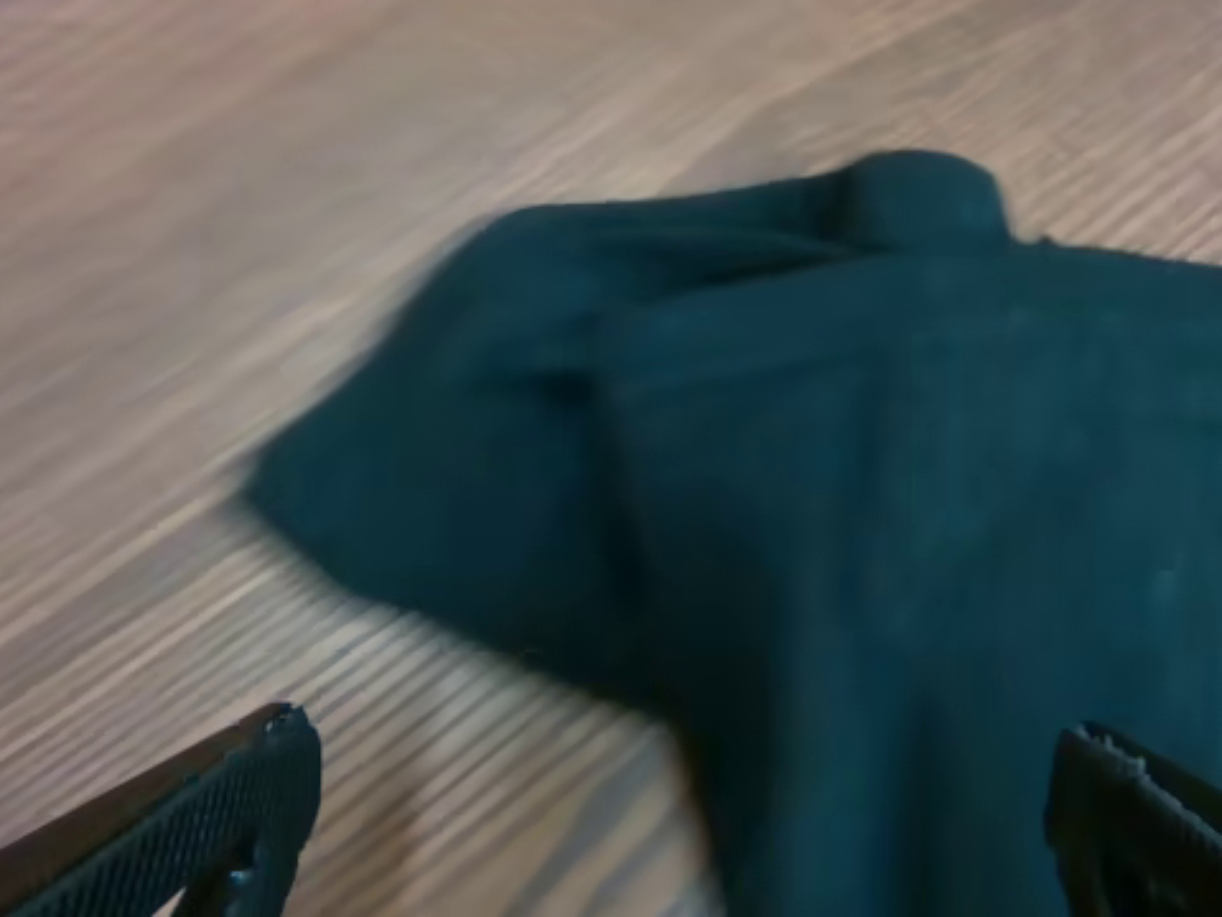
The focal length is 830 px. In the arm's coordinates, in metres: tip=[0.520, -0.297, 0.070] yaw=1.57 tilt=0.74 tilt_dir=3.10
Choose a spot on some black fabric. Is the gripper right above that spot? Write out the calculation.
Black fabric: at (905, 487)
Going straight down, the gripper lands at: (669, 731)
Error right in the picture ≈ 0.040 m
Error up in the picture ≈ 0.043 m
Picture right, in the arm's axes = (cos(yaw), sin(yaw)) = (cos(1.57), sin(1.57)) = (0.001, 1.000)
Picture up, in the arm's axes = (-sin(yaw), cos(yaw)) = (-1.000, 0.001)
Move = error right · picture right + error up · picture up = 0.040 · (0.001, 1.000) + 0.043 · (-1.000, 0.001) = (-0.043, 0.040) m
Goal = tip + move = (0.520, -0.297) + (-0.043, 0.040) = (0.477, -0.257) m
Distance to move = √((-0.043)² + 0.040²) = 0.059 m
Lined up (within 0.02 m)? 0.059 ≥ 0.02, so no
